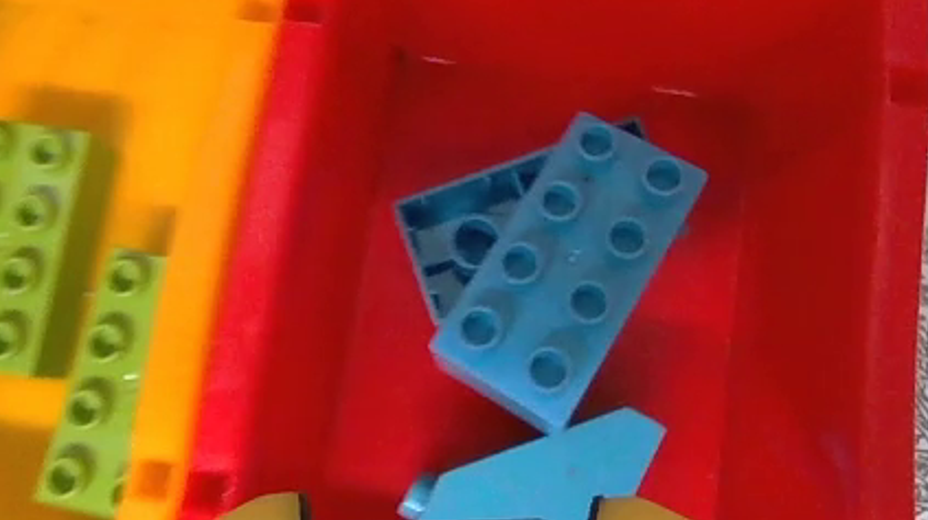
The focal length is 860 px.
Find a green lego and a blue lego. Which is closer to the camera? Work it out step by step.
Green lego: pixel (86, 464), depth ≈ 20.1 cm
Blue lego: pixel (529, 332), depth ≈ 17.2 cm
Comparison: 17.2 < 20.1
Closer to the camera: blue lego
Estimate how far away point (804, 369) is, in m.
0.17
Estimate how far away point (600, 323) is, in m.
0.17
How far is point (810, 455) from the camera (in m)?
0.16
